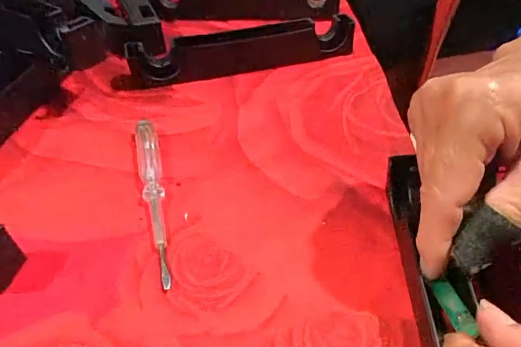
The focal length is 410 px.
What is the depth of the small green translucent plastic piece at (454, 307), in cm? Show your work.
Edge pixels: (435, 279), (475, 339)
Actual span across the line of sight ≈ 3.3 cm
Span in pixels = √((475 − 435)² + (339 − 279)²) = 72 px
Distance from the camera = focal length × actual span ÷ span in pixels = 410 × 3.3 ÷ 72 = 18.8 cm
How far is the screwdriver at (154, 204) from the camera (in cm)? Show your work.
Edge pixels: (144, 119), (164, 291)
Actual span across the line of sight ≈ 10.7 cm
Span in pixels = √((164 − 144)² + (291 − 119)²) = 173 px
Distance from the camera = focal length × actual span ÷ span in pixels = 410 × 10.7 ÷ 173 = 25.4 cm
